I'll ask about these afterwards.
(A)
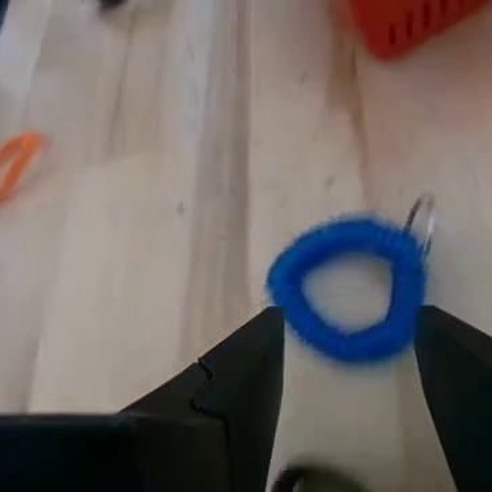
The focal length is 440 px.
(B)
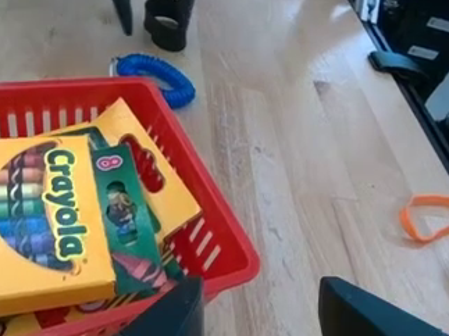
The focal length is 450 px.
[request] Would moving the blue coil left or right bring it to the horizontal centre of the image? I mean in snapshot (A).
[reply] left
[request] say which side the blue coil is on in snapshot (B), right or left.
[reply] left
